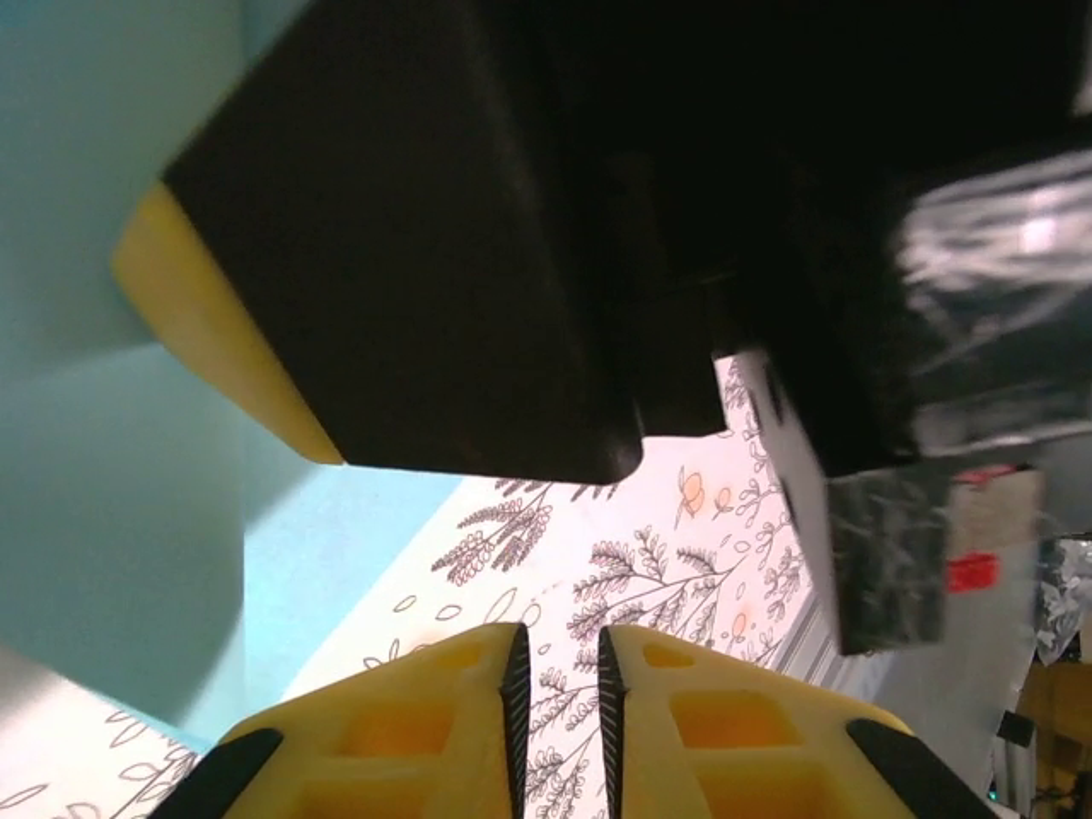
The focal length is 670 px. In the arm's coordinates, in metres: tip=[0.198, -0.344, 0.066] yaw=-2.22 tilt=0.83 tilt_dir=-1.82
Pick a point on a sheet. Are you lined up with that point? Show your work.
Sheet: at (103, 512)
Where the gripper would land if lowered vertically: (378, 559)
Offset right in the picture ≈ -0.044 m
Offset up in the picture ≈ 0.020 m
Picture right, in the arm's axes = (cos(yaw), sin(yaw)) = (cos(-2.22), sin(-2.22)) = (-0.605, -0.797)
Picture up, in the arm's axes = (-sin(yaw), cos(yaw)) = (0.797, -0.605)
Move = offset right × picture right + offset up × picture up = -0.044 × (-0.605, -0.797) + 0.020 × (0.797, -0.605) = (0.043, 0.023) m
Goal = tip + move = (0.198, -0.344) + (0.043, 0.023) = (0.241, -0.321) m
Distance to move = √(0.043² + 0.023²) = 0.049 m
Lined up (within 0.02 m)? 0.049 ≥ 0.02, so no
